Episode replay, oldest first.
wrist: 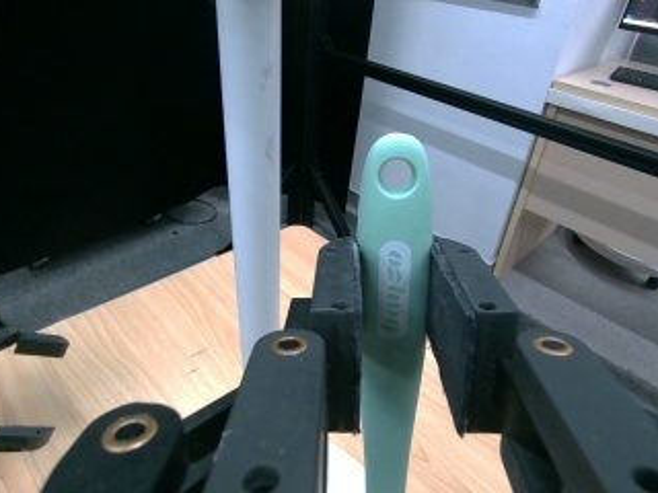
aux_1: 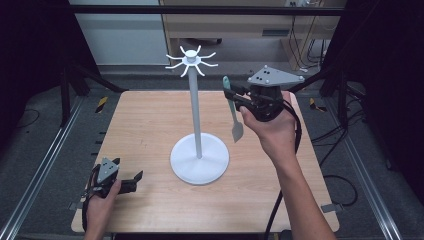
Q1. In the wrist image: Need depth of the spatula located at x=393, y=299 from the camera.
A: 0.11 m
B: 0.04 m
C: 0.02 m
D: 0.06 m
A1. A

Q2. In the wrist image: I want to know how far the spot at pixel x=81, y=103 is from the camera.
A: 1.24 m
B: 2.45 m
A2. A

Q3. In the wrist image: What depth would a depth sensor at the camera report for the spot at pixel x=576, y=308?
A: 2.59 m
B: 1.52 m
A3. B

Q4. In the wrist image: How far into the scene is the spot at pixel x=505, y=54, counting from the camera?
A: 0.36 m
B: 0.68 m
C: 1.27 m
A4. C

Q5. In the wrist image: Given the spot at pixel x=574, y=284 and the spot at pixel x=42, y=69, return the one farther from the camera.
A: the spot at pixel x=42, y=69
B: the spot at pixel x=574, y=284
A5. B

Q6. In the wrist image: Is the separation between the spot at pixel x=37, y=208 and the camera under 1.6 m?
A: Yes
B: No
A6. A

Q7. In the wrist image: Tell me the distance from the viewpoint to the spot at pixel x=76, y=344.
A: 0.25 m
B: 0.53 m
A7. B

